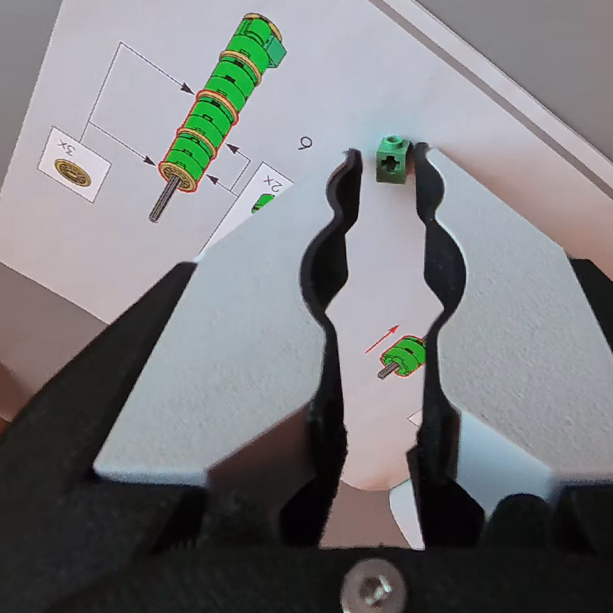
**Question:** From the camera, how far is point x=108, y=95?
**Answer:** ~16.5 cm

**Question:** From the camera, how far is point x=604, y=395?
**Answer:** ~7.0 cm

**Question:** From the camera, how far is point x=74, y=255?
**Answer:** ~22.1 cm

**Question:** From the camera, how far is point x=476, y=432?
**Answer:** ~7.0 cm

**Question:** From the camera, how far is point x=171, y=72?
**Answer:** ~15.3 cm

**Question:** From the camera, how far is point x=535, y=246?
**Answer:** ~9.3 cm

